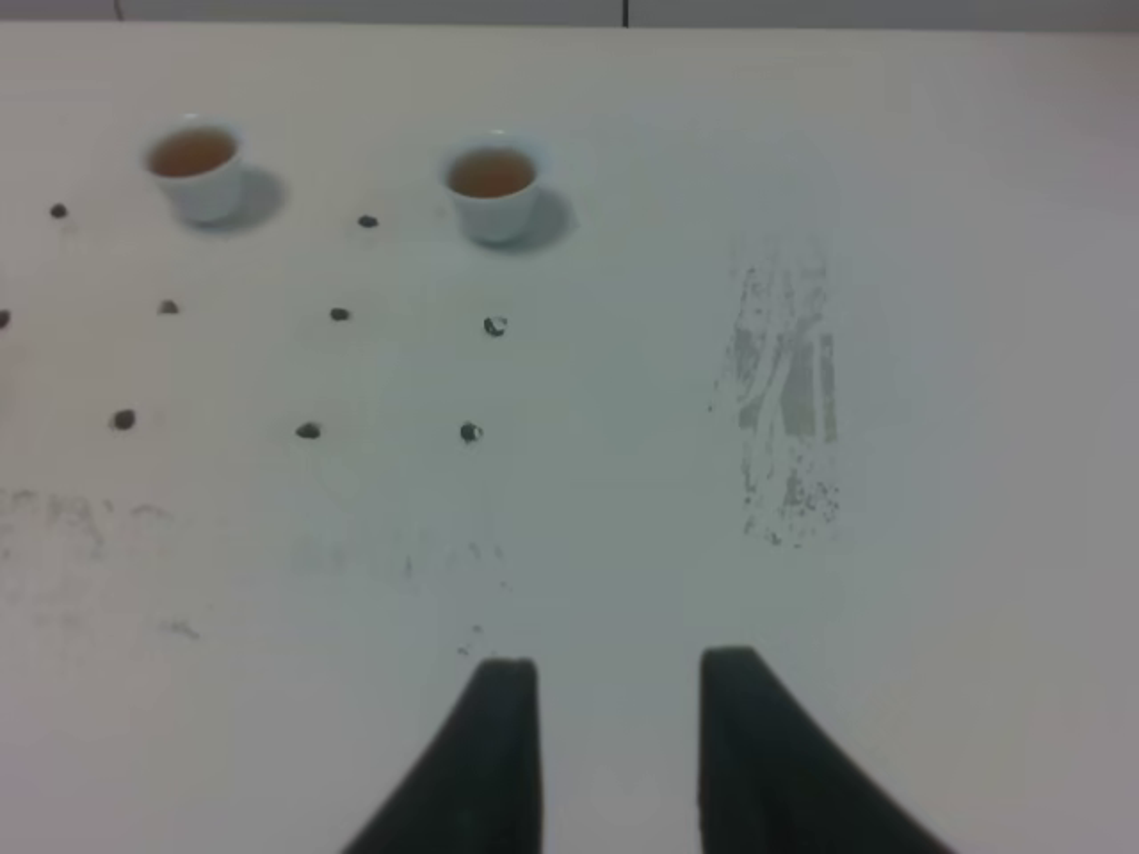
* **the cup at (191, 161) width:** 49 mm
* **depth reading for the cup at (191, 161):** 574 mm
